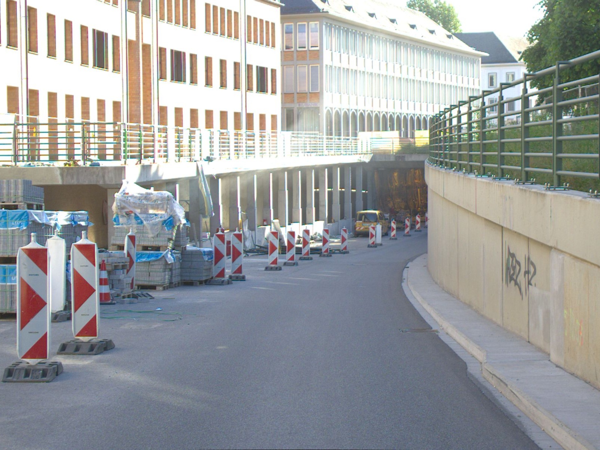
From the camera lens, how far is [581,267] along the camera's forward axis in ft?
35.4

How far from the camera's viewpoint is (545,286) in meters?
13.2

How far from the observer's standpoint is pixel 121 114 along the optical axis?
72.9 metres

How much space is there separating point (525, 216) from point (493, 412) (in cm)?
438

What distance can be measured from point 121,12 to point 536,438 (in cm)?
6679

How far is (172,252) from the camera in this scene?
2650 cm

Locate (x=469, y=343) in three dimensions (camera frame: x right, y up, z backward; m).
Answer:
(1.99, -1.38, -15.08)

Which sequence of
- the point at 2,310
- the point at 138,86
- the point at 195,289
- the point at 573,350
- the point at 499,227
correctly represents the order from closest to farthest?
the point at 573,350 → the point at 499,227 → the point at 2,310 → the point at 195,289 → the point at 138,86

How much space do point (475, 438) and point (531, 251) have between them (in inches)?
220

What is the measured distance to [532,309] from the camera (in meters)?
14.1

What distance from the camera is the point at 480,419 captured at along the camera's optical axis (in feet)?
31.1

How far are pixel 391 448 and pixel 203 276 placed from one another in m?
20.7

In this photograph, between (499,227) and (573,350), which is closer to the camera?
(573,350)

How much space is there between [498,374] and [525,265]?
331 cm

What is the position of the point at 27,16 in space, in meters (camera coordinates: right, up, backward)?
(-12.11, 9.22, -57.04)

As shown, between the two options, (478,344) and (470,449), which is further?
(478,344)

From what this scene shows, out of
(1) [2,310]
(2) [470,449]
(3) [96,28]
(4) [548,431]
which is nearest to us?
(2) [470,449]

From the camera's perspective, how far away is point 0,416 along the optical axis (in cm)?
951

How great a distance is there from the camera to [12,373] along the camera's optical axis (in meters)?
11.9

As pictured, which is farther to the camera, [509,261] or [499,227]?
[499,227]

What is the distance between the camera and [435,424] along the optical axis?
9.26 m

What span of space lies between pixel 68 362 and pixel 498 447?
5965 mm

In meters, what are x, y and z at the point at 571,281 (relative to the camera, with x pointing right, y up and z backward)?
(2.37, -0.49, -11.24)
